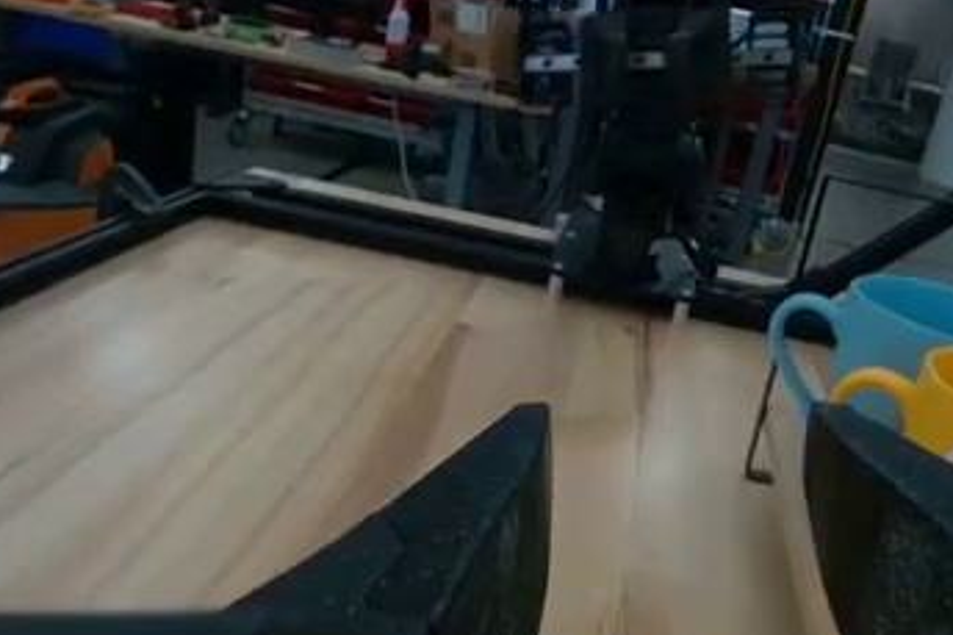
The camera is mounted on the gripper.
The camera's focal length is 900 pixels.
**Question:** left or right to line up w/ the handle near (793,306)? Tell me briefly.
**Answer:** Right for the handle near (793,306).

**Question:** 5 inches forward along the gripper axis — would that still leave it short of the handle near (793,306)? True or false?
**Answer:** True

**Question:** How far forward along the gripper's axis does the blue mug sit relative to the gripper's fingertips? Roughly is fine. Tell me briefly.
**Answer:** Approx. 10 inches.

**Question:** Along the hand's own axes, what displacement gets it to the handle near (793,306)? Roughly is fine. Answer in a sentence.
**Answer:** You'd move 3 inches right, 4 inches down and 12 inches forward.

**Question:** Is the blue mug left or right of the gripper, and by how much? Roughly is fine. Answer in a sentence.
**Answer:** It's 4 inches right.

